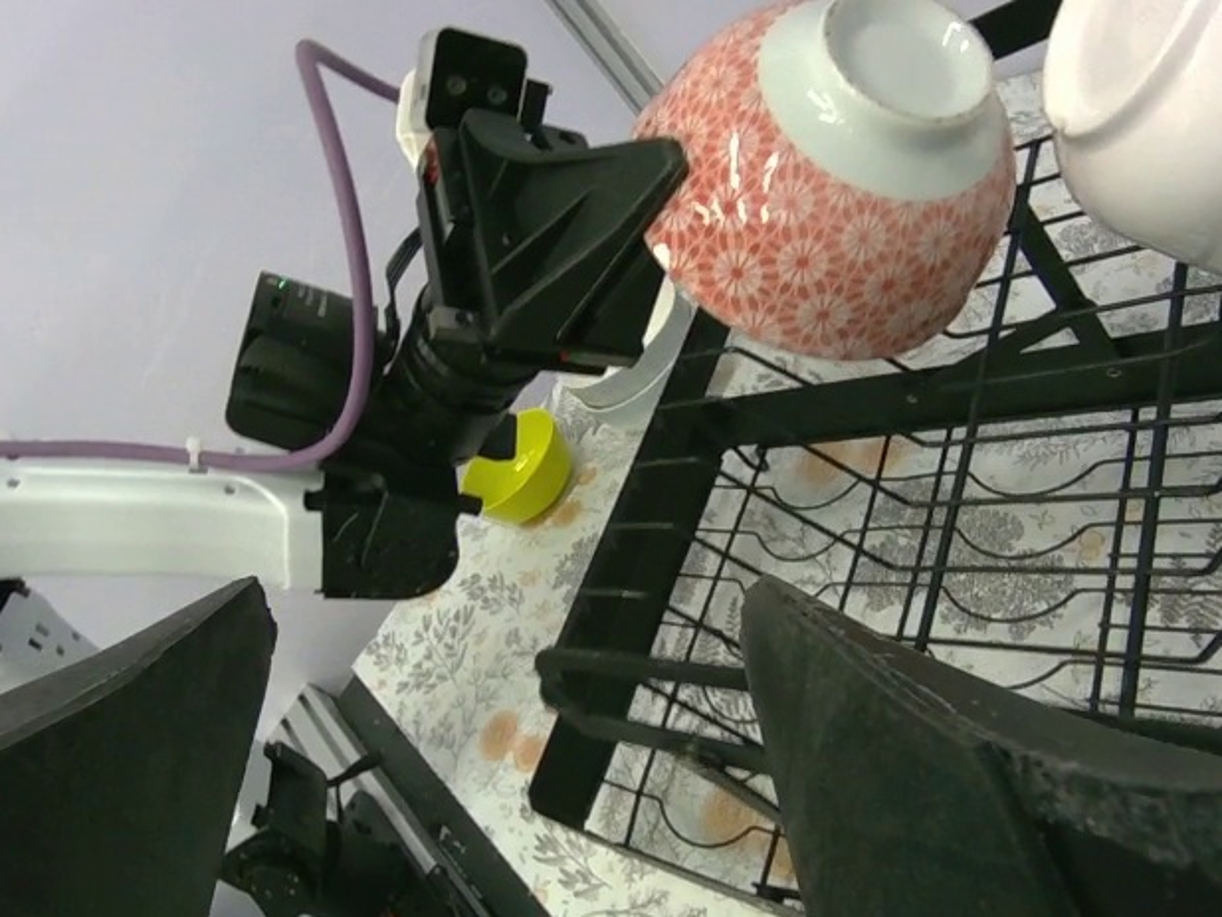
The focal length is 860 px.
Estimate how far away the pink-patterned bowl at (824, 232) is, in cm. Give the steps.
Real span ≈ 8.6 cm
Edges: (688, 180), (1013, 180)
Span in pixels = 1013 − 688 = 325 px
Distance from the camera = focal length × real span / span in pixels = 860 × 8.6 / 325 = 22.8 cm
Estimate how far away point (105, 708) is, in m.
0.089
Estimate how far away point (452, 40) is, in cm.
33.9
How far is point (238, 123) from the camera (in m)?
0.761
